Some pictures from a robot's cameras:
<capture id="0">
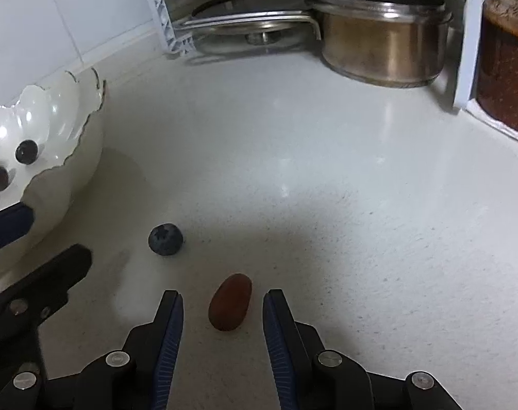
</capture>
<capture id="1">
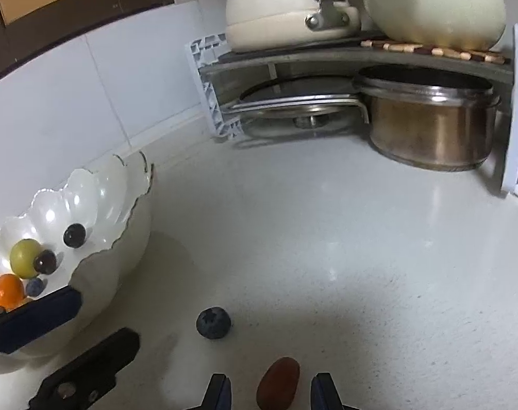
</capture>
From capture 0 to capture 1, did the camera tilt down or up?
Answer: Up.
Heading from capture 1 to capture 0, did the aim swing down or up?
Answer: Down.
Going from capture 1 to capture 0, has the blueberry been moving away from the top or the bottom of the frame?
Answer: The bottom.
